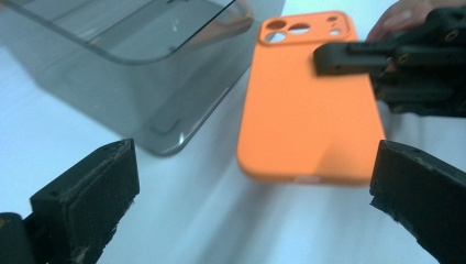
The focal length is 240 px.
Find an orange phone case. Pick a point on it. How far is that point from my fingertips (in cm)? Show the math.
Where the fingertips would meet: pixel (254, 145), depth ≈ 11.2 cm
Orange phone case: pixel (311, 131), depth ≈ 12.2 cm
Forward = object depth − fingertip depth = 12.2 − 11.2 = 1.0 cm
Right of the fingertips ≈ 3.0 cm
Down from the fingertips ≈ -0.7 cm
Straight-line distance = √(forward² + right² + down²) = √(1.0² + 3.0² + (-0.7)²) = 3.2 cm
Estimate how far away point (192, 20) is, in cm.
29.3
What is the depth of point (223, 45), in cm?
16.6
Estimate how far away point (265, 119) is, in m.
0.130
